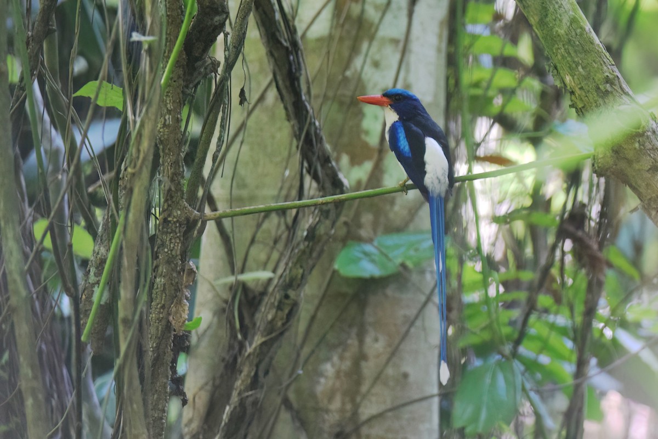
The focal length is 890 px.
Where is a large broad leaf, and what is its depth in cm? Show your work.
Location: (384, 255)
Edge pixels: (334, 266), (431, 243)
Span in the image = √((431 − 334)² + (266 − 243)²) = 100 px
Real span ≈ 13.1 cm
Depth = focal length × real span ÷ span in the image = 890 × 13.1 ÷ 100 = 116.6 cm
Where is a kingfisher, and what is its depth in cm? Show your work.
Location: (422, 172)
Edge pixels: (404, 91), (448, 378)
Span in the image = √((448 − 404)² + (378 − 91)²) = 290 px
Real span ≈ 34.9 cm
Depth = focal length × real span ÷ span in the image = 890 × 34.9 ÷ 290 = 107.1 cm
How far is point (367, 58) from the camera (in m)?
1.25
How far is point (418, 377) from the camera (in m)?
1.20
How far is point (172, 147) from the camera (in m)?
0.76
